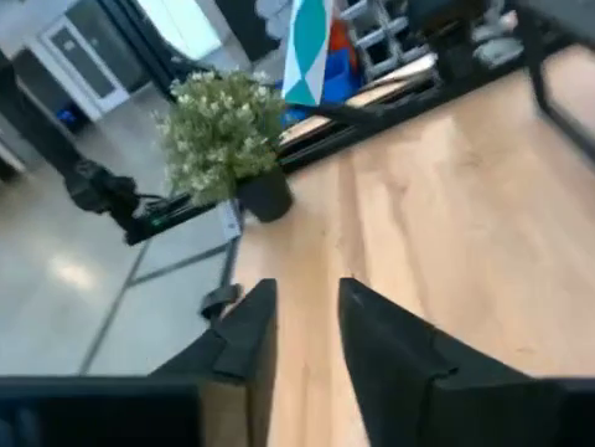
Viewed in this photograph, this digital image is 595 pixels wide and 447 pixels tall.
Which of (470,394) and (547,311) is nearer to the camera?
(470,394)

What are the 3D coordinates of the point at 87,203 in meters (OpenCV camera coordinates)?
(-0.369, -0.036, 0.671)

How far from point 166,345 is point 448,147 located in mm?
1734

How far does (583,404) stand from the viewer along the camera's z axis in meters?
0.036

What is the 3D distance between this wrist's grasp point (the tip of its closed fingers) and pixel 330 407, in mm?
255

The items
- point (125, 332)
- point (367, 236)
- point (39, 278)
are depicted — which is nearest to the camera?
point (367, 236)

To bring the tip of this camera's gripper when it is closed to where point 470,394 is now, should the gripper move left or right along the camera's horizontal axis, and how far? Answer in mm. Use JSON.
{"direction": "right", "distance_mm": 19}

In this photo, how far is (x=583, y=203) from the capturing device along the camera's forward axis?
0.352 meters

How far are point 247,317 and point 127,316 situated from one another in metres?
2.439

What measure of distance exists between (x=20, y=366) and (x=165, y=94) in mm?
2729

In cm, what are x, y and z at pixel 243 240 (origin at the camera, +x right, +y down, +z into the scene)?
(-8.0, 2.4, 57.7)

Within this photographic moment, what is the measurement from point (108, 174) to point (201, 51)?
4613 millimetres

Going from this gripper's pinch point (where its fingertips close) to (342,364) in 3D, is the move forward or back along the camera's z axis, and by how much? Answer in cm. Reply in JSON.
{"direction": "forward", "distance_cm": 24.1}

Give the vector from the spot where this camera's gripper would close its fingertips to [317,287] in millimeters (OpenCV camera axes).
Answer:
(19, 50, 323)

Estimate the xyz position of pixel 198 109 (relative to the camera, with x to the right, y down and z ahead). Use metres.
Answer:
(-0.112, -0.128, 0.443)

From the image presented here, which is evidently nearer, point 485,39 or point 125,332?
point 485,39

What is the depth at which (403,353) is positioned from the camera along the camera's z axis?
0.219 feet

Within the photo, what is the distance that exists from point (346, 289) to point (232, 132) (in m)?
0.390

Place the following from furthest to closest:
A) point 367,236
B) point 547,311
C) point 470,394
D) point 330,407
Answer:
point 367,236 → point 330,407 → point 547,311 → point 470,394

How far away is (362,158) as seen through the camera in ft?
1.890

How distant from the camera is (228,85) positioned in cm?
47.5

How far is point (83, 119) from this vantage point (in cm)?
502.4

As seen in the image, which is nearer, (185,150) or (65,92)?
(185,150)

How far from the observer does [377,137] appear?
597 millimetres

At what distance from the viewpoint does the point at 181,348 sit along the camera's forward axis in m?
1.797

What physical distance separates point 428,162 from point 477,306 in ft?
0.715

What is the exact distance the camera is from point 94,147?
5079mm
